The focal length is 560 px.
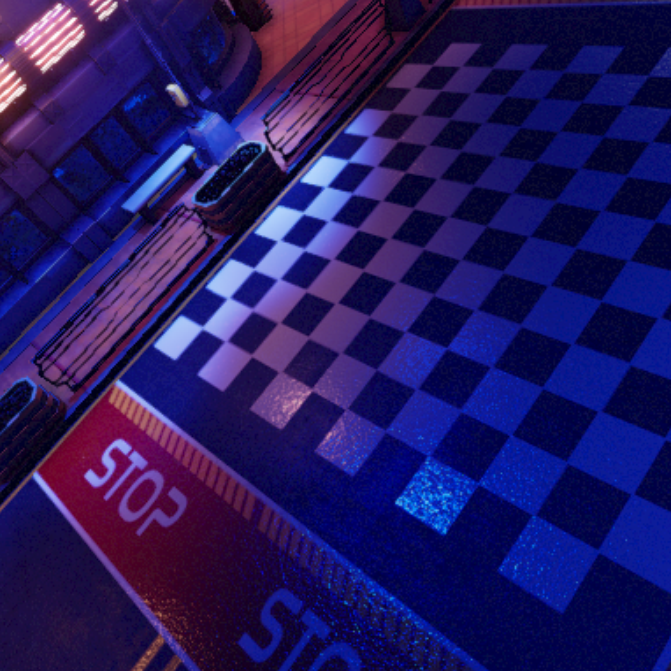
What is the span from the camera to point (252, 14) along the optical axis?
20.5 m

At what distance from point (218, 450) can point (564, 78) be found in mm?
10872

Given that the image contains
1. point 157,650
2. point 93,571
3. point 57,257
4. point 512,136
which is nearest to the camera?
point 157,650

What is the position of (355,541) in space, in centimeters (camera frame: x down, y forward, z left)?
(315, 824, -31)

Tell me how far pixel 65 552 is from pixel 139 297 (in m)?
6.21

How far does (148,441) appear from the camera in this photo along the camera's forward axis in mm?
11318

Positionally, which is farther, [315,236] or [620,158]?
[315,236]

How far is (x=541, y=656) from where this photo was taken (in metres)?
6.39

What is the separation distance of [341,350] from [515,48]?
9.09 m

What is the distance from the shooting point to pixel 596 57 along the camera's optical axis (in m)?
12.8

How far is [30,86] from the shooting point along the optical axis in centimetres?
1330

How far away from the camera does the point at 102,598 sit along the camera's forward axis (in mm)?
9482

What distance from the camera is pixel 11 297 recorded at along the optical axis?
1519 centimetres

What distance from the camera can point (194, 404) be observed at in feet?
37.5

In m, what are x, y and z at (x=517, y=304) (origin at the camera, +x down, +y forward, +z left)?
(-0.49, 9.67, -3.14)

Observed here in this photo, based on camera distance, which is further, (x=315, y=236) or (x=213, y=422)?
(x=315, y=236)

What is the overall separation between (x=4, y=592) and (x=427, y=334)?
935 centimetres

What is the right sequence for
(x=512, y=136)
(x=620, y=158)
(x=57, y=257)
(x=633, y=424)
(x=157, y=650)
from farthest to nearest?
1. (x=57, y=257)
2. (x=512, y=136)
3. (x=620, y=158)
4. (x=157, y=650)
5. (x=633, y=424)

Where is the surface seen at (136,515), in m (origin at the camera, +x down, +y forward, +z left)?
(3.38, 10.29, 3.70)

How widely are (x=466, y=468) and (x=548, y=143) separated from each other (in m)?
7.26

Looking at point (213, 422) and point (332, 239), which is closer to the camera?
point (213, 422)

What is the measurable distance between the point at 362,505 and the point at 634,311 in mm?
5211

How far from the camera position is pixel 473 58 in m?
14.7
